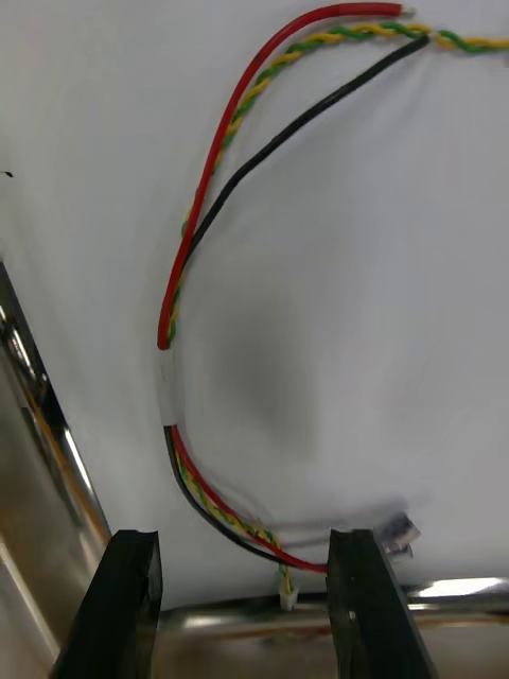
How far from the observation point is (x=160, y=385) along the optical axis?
0.120 meters

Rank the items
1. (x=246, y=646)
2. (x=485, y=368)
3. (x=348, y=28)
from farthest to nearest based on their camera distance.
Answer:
(x=246, y=646)
(x=485, y=368)
(x=348, y=28)

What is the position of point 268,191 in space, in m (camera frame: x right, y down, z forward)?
(0.005, -0.035, 0.098)

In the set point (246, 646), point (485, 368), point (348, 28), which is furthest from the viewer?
point (246, 646)

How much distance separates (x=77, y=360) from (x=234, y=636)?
0.109m

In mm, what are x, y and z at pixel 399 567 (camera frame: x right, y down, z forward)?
(50, 75, 136)

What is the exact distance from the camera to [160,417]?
124mm

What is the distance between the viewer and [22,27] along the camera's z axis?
3.58 inches

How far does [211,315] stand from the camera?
0.363ft

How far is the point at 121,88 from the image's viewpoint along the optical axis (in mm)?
93

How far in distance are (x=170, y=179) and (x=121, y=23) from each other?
0.033 meters

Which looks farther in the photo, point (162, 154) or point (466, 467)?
point (466, 467)

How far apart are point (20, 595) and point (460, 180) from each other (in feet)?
0.522

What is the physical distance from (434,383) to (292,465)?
47mm

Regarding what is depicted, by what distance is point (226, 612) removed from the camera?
14.7 centimetres

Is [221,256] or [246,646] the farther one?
[246,646]

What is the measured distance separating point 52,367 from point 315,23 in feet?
0.355

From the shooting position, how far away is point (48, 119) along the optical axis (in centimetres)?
9.7

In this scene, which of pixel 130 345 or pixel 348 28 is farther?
pixel 130 345

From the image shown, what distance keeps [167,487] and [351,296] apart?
82 mm

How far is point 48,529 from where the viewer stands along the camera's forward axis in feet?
0.408

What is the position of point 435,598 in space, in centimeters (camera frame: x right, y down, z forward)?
(6.2, 8.5, 13.6)

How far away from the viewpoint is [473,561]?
132 mm
